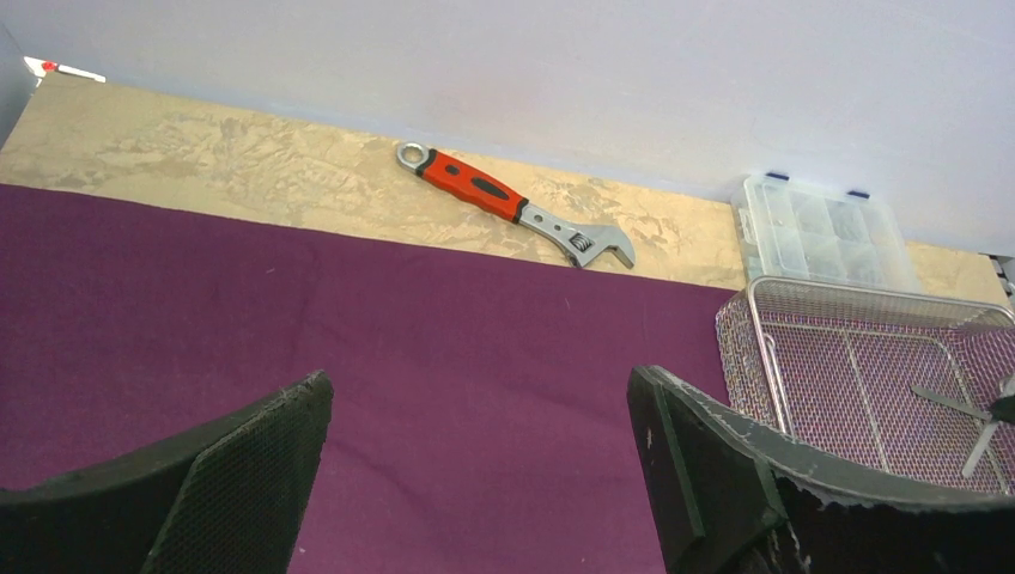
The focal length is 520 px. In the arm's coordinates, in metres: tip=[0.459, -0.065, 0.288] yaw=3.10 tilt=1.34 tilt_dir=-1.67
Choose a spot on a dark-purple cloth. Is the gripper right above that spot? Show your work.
Dark-purple cloth: at (174, 310)
Where the gripper would land: (409, 491)
Gap right in the image ≈ -0.188 m
Gap up in the image ≈ 0.118 m
Image right, in the arm's axes = (cos(yaw), sin(yaw)) = (cos(3.10), sin(3.10)) = (-0.999, 0.042)
Image up, in the arm's axes = (-sin(yaw), cos(yaw)) = (-0.042, -0.999)
Move = gap right × image right + gap up × image up = -0.188 × (-0.999, 0.042) + 0.118 × (-0.042, -0.999) = (0.183, -0.126) m
Target = tip + move = (0.459, -0.065) + (0.183, -0.126) = (0.642, -0.191) m
Distance to move = √(0.183² + (-0.126)²) = 0.222 m
Lined up (within 0.02 m)? 0.222 ≥ 0.02, so no
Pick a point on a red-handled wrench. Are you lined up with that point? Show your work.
Red-handled wrench: at (583, 242)
Where the gripper would land: (409, 491)
Gap right in the image ≈ 0.143 m
Gap up in the image ≈ 0.231 m
Image right, in the arm's axes = (cos(yaw), sin(yaw)) = (cos(3.10), sin(3.10)) = (-0.999, 0.042)
Image up, in the arm's axes = (-sin(yaw), cos(yaw)) = (-0.042, -0.999)
Move = gap right × image right + gap up × image up = 0.143 × (-0.999, 0.042) + 0.231 × (-0.042, -0.999) = (-0.153, -0.225) m
Target = tip + move = (0.459, -0.065) + (-0.153, -0.225) = (0.306, -0.290) m
Distance to move = √((-0.153)² + (-0.225)²) = 0.272 m
Lined up (within 0.02 m)? 0.272 ≥ 0.02, so no
